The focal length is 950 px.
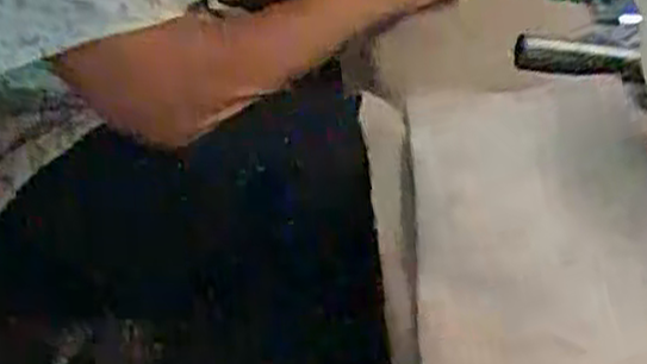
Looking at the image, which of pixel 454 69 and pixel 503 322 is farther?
pixel 454 69

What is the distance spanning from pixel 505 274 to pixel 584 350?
0.198 feet

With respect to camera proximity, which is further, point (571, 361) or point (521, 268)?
point (521, 268)

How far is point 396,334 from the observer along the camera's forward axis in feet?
1.404

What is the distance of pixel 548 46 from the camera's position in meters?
0.644

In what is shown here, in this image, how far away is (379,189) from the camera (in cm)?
53.0

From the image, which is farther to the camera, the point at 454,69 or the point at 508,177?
the point at 454,69

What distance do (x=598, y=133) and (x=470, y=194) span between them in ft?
0.353

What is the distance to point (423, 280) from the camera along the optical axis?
471mm

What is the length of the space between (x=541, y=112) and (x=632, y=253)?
12.3cm

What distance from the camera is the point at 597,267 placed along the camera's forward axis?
1.578ft

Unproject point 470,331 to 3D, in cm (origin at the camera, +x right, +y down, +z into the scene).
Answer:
(7.1, 7.2, 44.7)

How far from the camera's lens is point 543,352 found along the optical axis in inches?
17.38

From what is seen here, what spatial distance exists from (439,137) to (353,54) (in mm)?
204

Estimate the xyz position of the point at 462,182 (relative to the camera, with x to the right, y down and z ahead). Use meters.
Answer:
(0.078, 0.000, 0.520)

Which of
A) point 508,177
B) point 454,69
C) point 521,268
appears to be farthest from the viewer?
point 454,69

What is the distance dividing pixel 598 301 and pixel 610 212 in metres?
0.068

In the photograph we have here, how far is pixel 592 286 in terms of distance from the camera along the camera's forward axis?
47.2 centimetres

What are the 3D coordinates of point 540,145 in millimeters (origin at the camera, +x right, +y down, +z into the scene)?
(128, -21, 550)

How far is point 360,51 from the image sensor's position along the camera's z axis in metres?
0.729

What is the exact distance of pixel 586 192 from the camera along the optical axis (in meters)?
0.524

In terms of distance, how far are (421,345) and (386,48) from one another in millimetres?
368

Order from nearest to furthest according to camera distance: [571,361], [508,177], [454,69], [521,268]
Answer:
1. [571,361]
2. [521,268]
3. [508,177]
4. [454,69]
